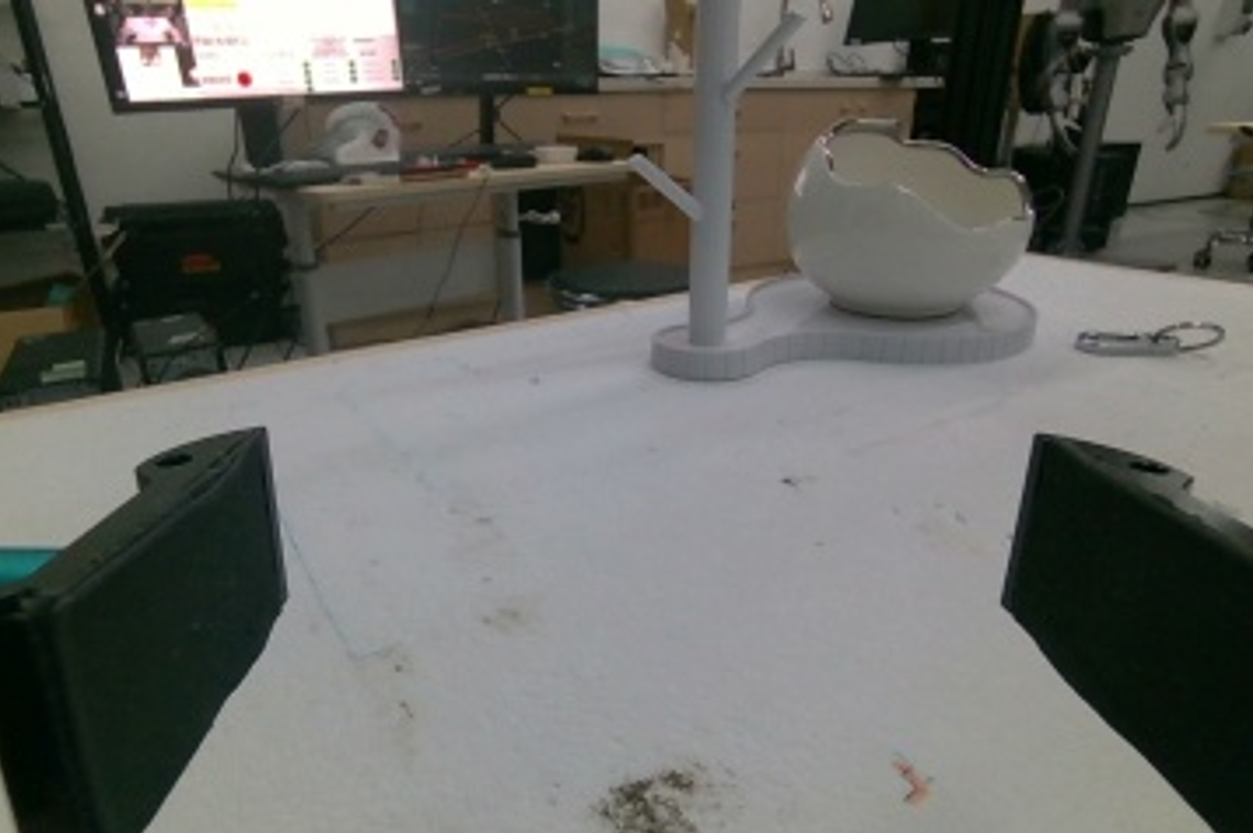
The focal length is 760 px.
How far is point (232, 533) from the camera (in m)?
0.081
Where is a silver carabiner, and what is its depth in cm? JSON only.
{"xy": [1156, 341], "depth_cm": 42.4}
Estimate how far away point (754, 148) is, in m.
2.846
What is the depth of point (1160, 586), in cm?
7.0
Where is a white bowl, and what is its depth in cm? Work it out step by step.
Position in the image: (908, 218)
Endpoints: (796, 190), (1006, 268)
Size in the image = sqrt((1006 - 796)^2 + (268 - 190)^2) = 224 px
Physical size ≈ 12.1 cm
Distance = focal length * physical size / size in the image = 760 * 12.1 / 224 = 41.1 cm
